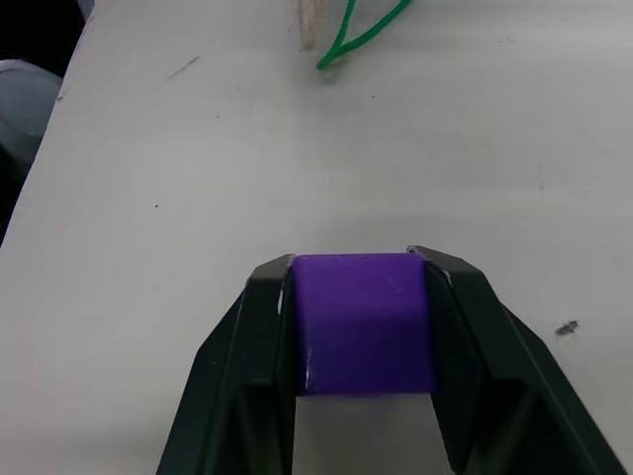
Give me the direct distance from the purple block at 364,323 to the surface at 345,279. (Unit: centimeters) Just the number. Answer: 1.0
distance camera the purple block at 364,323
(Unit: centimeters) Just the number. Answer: 7.6
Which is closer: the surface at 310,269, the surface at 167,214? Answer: surface at 310,269
